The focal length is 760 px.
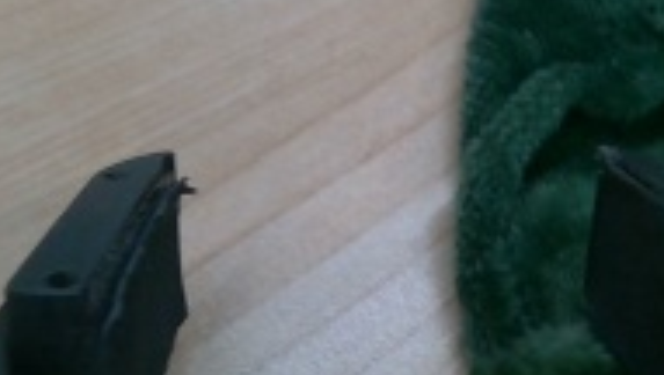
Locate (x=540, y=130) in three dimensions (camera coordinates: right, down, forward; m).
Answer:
(0.033, -0.009, 0.120)

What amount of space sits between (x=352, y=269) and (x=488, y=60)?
0.153 feet

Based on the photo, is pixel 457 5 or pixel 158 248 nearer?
pixel 158 248

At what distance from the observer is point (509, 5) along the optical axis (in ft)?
0.462

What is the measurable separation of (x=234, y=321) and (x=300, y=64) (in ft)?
0.169

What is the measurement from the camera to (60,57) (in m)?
0.139

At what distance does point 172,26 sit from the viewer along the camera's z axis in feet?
0.474

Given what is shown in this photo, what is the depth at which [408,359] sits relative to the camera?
117 millimetres

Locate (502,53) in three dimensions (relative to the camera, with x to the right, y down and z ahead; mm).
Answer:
(31, -24, 137)

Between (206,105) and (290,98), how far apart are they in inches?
0.60

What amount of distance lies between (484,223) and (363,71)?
4.1 cm

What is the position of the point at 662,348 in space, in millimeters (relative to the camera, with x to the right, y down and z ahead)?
(34, 17, 80)

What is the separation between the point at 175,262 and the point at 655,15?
9.1cm

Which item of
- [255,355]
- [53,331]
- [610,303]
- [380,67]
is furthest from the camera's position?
[380,67]

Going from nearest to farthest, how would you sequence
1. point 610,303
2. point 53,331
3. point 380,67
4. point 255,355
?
point 53,331 → point 610,303 → point 255,355 → point 380,67

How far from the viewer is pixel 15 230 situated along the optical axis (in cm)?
12.2

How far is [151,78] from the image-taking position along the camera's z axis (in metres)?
0.138

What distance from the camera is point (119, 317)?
0.072 metres

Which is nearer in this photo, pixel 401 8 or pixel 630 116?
pixel 630 116

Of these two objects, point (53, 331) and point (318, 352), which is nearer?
point (53, 331)

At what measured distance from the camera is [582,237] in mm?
105

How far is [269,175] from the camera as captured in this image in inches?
5.13

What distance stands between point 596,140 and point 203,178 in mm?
65
